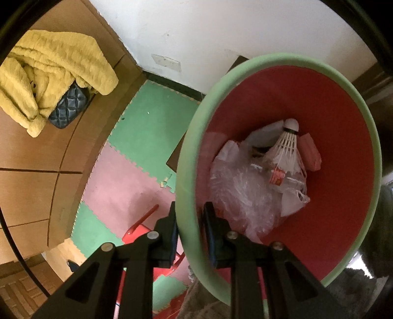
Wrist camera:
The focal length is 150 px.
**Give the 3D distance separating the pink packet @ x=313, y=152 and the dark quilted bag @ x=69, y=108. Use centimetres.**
80.3 cm

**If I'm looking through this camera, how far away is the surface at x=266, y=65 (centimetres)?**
10.6 cm

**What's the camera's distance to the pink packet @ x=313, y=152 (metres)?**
0.182 m

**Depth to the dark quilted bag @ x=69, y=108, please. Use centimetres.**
45.3 cm

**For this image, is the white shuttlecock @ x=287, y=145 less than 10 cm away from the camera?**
No

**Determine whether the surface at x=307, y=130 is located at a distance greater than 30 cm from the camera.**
No

